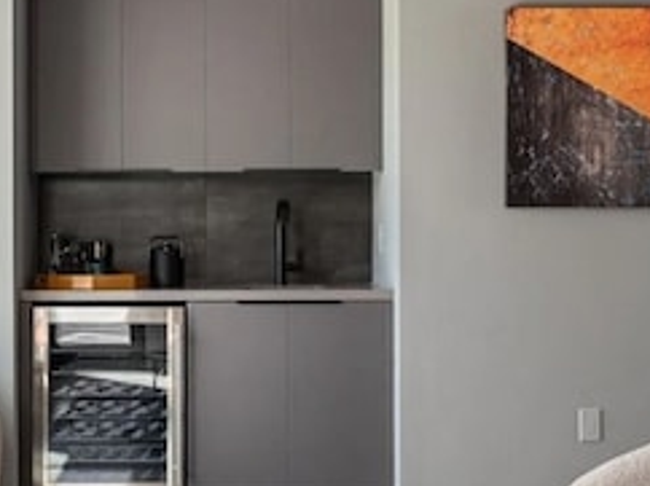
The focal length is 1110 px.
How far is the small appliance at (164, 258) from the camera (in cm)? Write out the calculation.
Edges: (166, 234), (166, 289)
Real size ≈ 23.7 cm
Size in the image = 289 − 234 = 55 px
Distance from the camera = focal length × real size ÷ size in the image = 1110 × 23.7 ÷ 55 = 478.3 cm
